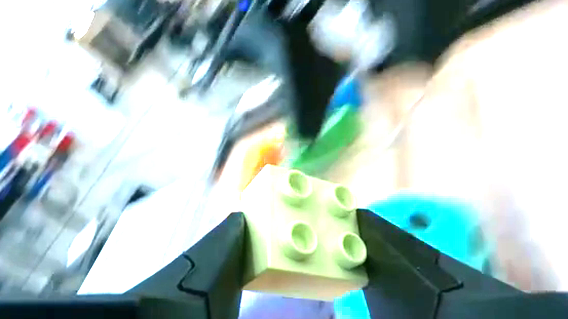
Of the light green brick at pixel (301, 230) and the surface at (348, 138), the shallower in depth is the light green brick at pixel (301, 230).
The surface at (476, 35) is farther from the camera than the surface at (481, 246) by 21.4cm.
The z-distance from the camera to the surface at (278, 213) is 8.9cm.
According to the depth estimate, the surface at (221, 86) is 417.6cm from the camera.
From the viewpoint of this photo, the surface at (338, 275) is 8.6cm away.
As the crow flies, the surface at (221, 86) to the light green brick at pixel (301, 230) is 427.0cm.
